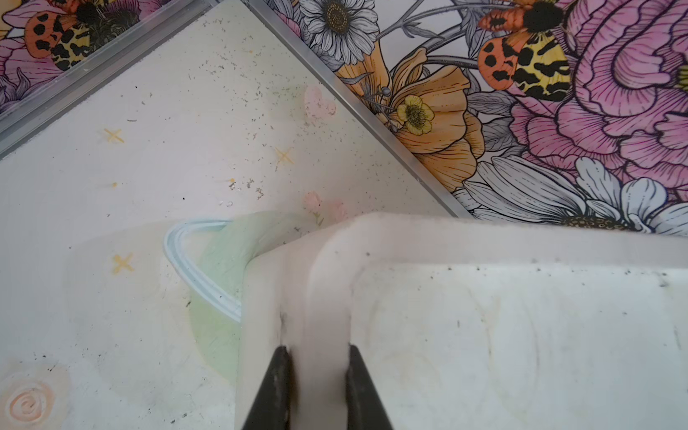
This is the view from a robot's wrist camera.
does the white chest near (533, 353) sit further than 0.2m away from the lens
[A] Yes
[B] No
B
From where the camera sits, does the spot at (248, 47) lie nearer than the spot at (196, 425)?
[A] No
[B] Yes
A
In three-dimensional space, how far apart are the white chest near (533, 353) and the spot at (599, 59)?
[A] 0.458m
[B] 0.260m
B
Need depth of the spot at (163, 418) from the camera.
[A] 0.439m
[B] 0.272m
B
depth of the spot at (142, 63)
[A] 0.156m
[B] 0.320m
B
